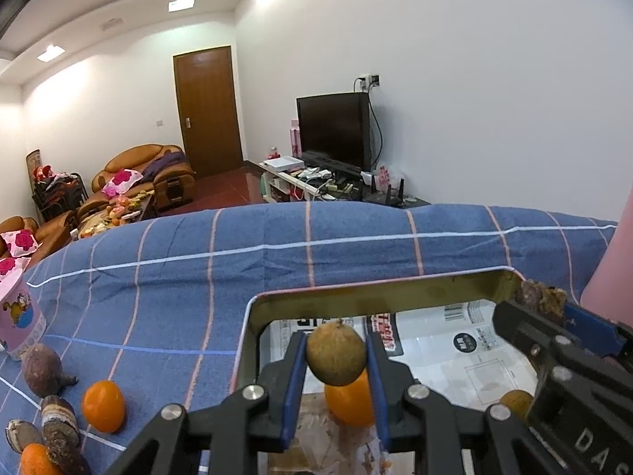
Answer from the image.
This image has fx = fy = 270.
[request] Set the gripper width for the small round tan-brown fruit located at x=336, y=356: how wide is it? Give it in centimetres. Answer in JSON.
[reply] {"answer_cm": 2.4}
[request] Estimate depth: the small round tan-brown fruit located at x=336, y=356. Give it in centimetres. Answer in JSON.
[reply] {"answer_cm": 10.4}
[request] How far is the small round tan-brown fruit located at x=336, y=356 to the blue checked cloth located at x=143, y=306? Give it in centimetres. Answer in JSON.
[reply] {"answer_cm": 21.9}
